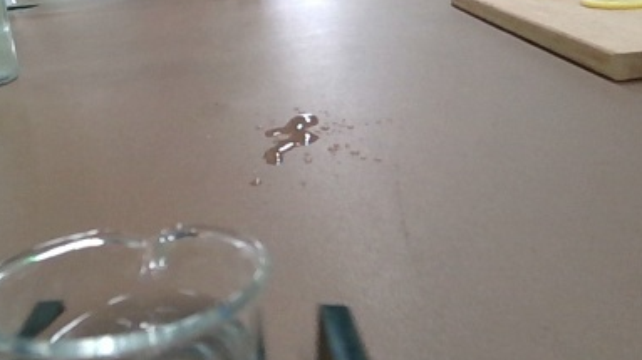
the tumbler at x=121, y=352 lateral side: left
